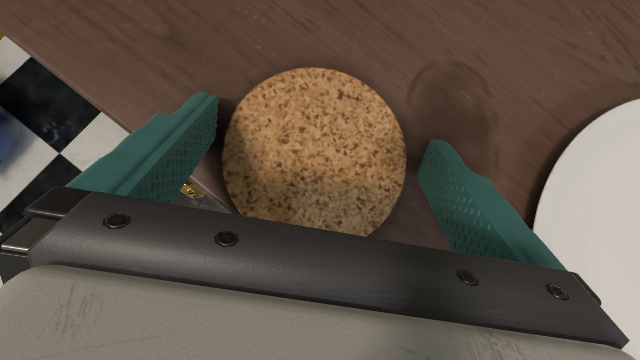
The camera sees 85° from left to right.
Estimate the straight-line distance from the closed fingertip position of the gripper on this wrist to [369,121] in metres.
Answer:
0.03

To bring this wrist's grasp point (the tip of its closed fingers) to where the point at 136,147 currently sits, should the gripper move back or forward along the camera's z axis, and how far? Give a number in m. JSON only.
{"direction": "back", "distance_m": 0.072}

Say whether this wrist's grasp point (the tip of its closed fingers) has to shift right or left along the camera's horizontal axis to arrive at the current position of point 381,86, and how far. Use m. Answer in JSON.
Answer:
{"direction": "right", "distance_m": 0.034}

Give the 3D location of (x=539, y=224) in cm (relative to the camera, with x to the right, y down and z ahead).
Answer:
(11.6, 2.3, 18.4)

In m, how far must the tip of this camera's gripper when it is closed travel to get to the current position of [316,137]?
0.005

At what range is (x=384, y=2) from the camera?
208 mm

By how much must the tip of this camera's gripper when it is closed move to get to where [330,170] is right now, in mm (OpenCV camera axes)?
(4, 17, 2)

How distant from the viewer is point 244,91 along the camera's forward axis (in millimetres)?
191

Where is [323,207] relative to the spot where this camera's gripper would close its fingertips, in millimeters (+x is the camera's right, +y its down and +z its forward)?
(0, 36, -1)

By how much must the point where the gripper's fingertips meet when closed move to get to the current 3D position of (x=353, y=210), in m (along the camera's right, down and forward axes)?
(0.016, 0.038, 0.001)

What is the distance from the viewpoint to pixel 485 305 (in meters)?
0.07

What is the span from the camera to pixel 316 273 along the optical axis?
6.5 centimetres

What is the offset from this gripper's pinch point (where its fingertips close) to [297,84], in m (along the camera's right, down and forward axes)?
(-0.014, -0.030, 0.005)

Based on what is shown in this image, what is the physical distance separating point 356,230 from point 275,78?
3.63 inches

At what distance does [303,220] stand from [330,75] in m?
0.08

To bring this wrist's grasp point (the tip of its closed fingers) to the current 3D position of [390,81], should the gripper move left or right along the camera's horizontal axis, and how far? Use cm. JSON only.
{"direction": "right", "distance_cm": 3.9}

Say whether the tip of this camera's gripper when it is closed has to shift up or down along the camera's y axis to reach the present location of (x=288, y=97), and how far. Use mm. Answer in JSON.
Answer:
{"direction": "up", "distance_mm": 22}

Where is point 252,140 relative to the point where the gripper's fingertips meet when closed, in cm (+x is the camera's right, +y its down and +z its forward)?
(-3.7, 0.1, -0.2)

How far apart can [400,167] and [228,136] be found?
0.307 feet

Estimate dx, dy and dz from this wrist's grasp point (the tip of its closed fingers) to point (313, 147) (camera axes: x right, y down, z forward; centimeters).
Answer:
(-0.5, 0.5, 0.2)
